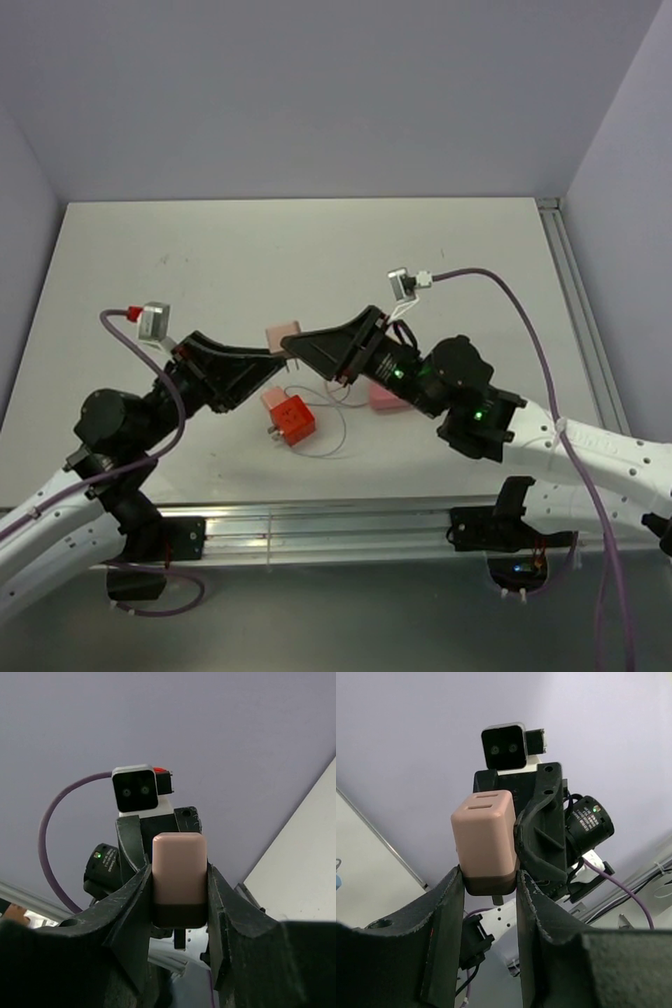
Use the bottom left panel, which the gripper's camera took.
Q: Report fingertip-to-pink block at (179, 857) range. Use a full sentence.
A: The distance from the fingertips to the pink block at (179, 857) is 23 mm.
